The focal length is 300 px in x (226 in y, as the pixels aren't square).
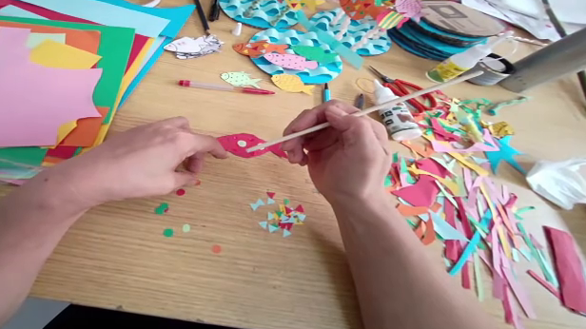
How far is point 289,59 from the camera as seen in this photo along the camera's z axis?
39.5 centimetres

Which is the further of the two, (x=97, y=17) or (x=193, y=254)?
(x=97, y=17)

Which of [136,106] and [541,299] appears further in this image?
[541,299]

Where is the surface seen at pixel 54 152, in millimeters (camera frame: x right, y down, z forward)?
(-222, -9, 240)

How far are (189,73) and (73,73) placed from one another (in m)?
0.138

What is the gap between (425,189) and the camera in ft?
1.328

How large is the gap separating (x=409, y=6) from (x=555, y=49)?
0.227m

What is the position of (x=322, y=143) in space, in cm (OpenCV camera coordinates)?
(2.5, -2.8, 29.4)

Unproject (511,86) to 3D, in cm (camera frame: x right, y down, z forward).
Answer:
(35.5, -18.2, 58.2)

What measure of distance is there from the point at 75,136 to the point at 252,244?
0.712 ft

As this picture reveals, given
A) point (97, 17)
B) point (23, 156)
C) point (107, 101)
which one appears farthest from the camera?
point (97, 17)

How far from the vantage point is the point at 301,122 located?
25.0 cm

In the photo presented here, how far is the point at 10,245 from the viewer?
16.4 centimetres

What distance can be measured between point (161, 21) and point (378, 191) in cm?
37.9

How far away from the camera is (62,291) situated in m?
0.225

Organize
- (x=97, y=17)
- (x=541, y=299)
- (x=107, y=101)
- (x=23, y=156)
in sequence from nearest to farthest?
(x=23, y=156) → (x=107, y=101) → (x=97, y=17) → (x=541, y=299)

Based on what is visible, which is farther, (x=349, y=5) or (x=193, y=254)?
(x=349, y=5)

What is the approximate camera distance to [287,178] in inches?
13.45

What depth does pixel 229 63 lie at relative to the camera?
1.226ft

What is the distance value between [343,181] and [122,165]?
166mm

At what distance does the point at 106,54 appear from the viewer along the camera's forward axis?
11.56 inches

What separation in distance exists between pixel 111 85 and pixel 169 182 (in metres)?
0.180

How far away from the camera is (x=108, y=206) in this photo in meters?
0.255
